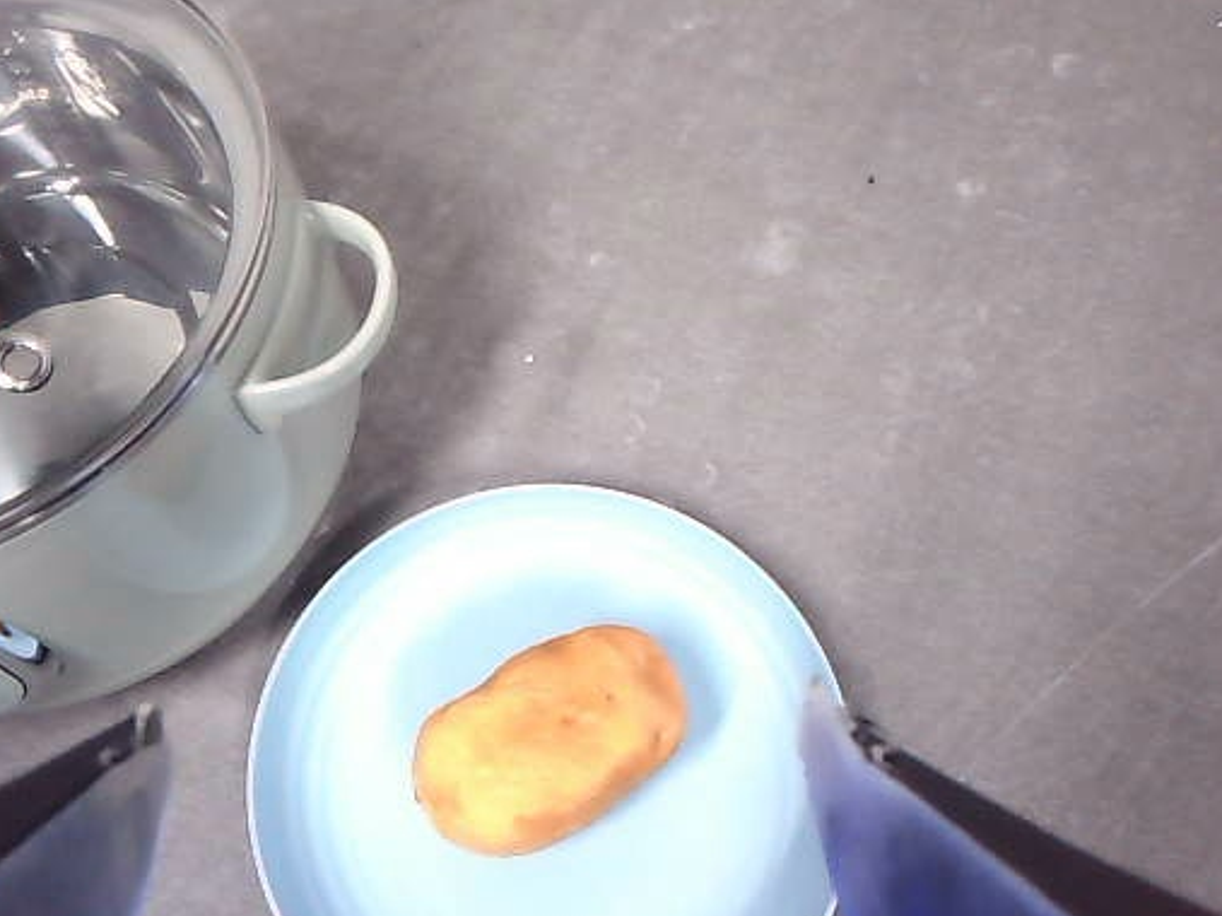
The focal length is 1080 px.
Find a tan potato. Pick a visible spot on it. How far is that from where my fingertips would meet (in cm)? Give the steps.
Where the fingertips would meet: at (492, 736), depth: about 13.4 cm
Tan potato: at (574, 721), depth: about 33.1 cm
Forward = object depth - fingertip depth = 33.1 - 13.4 = 19.7 cm
Right of the fingertips: about 2.5 cm
Down from the fingertips: about 3.4 cm
Straight-line distance = sqrt(forward^2 + right^2 + down^2) = sqrt(19.7^2 + 2.5^2 + 3.4^2) = 20.1 cm
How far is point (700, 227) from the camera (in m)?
0.472
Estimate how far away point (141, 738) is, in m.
0.106
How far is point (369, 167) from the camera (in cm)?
50.2
